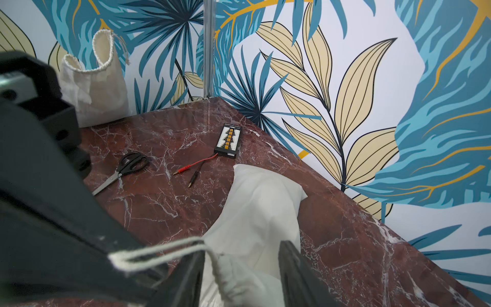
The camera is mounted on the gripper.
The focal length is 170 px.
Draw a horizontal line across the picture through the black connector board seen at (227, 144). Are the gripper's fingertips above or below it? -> Below
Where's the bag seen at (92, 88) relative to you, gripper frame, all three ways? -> Left 12.5 in, then up 1.4 in, then forward 12.4 in
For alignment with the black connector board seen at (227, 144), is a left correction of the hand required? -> Yes
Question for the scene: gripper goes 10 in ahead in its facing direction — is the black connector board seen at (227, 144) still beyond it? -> Yes
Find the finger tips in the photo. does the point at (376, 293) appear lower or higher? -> Lower
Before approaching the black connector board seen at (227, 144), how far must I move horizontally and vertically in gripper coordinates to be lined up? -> Left 1.8 in, then down 5.2 in
